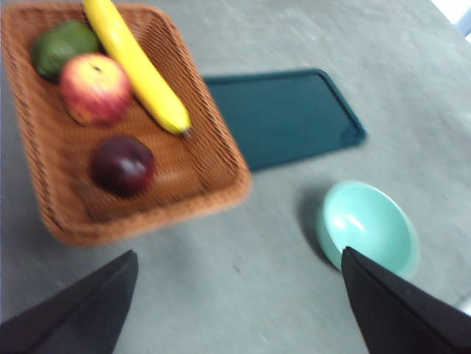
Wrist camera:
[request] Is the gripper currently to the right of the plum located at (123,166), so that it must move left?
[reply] yes
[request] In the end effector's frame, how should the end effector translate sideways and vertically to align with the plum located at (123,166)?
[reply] left 11.1 cm; down 2.9 cm
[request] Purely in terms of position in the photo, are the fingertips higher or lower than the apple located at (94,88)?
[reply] lower
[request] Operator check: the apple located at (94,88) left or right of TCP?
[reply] left
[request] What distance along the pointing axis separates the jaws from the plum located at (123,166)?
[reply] 19.3 cm
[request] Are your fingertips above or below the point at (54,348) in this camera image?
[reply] above
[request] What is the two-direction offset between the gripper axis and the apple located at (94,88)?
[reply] left 14.6 cm; up 3.7 cm
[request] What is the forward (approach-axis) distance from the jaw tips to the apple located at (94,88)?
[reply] 23.7 cm
